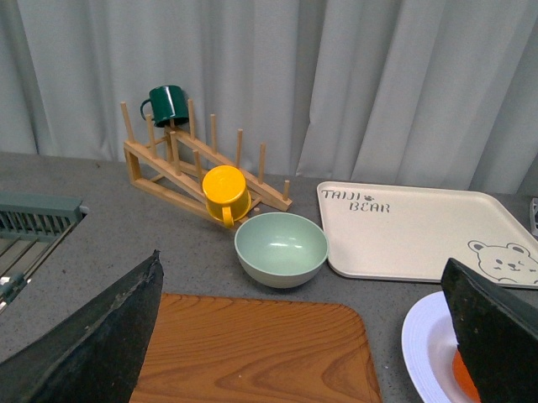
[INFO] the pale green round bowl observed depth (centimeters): 54
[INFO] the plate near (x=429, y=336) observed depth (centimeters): 41
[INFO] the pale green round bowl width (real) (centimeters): 13
